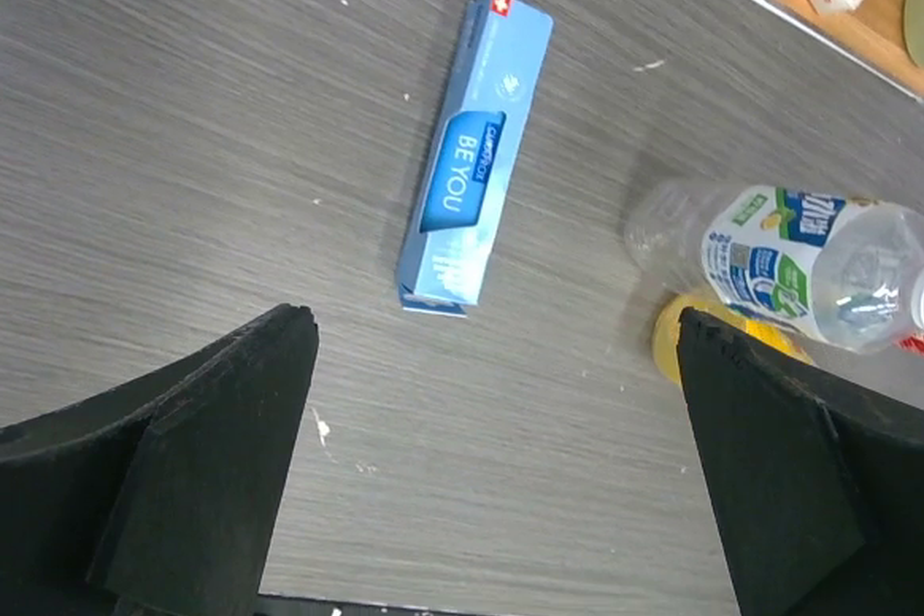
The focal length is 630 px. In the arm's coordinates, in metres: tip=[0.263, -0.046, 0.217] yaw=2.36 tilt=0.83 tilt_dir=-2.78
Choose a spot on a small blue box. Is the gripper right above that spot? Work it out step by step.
Small blue box: pixel (505, 35)
Going straight down, the gripper lands at: (340, 227)
Gap right in the picture ~ 0.079 m
Gap up in the picture ~ 0.099 m
Picture right, in the arm's axes = (cos(yaw), sin(yaw)) = (cos(2.36), sin(2.36)) = (-0.710, 0.704)
Picture up, in the arm's axes = (-sin(yaw), cos(yaw)) = (-0.704, -0.710)
Move = gap right * picture right + gap up * picture up = 0.079 * (-0.710, 0.704) + 0.099 * (-0.704, -0.710) = (-0.126, -0.015) m
New position = tip + move = (0.263, -0.046) + (-0.126, -0.015) = (0.137, -0.061) m
Length of the move = sqrt((-0.126)**2 + (-0.015)**2) = 0.127 m
Lined up (within 0.02 m)? 0.127 >= 0.02, so no
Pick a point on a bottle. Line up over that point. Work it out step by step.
Bottle: pixel (848, 273)
Going straight down, the gripper lands at: (340, 227)
Gap right in the picture ~ 0.184 m
Gap up in the picture ~ -0.011 m
Picture right, in the arm's axes = (cos(yaw), sin(yaw)) = (cos(2.36), sin(2.36)) = (-0.710, 0.704)
Picture up, in the arm's axes = (-sin(yaw), cos(yaw)) = (-0.704, -0.710)
Move = gap right * picture right + gap up * picture up = 0.184 * (-0.710, 0.704) + (-0.011) * (-0.704, -0.710) = (-0.123, 0.137) m
New position = tip + move = (0.263, -0.046) + (-0.123, 0.137) = (0.140, 0.091) m
Length of the move = sqrt((-0.123)**2 + 0.137**2) = 0.184 m
Lined up to begin with (within 0.02 m)? 0.184 >= 0.02, so no
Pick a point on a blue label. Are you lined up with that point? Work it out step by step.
Blue label: pixel (467, 154)
Going straight down, the gripper lands at: (340, 227)
Gap right in the picture ~ 0.063 m
Gap up in the picture ~ 0.039 m
Picture right, in the arm's axes = (cos(yaw), sin(yaw)) = (cos(2.36), sin(2.36)) = (-0.710, 0.704)
Picture up, in the arm's axes = (-sin(yaw), cos(yaw)) = (-0.704, -0.710)
Move = gap right * picture right + gap up * picture up = 0.063 * (-0.710, 0.704) + 0.039 * (-0.704, -0.710) = (-0.072, 0.017) m
New position = tip + move = (0.263, -0.046) + (-0.072, 0.017) = (0.191, -0.029) m
Length of the move = sqrt((-0.072)**2 + 0.017**2) = 0.074 m
Lined up (within 0.02 m)? 0.074 >= 0.02, so no
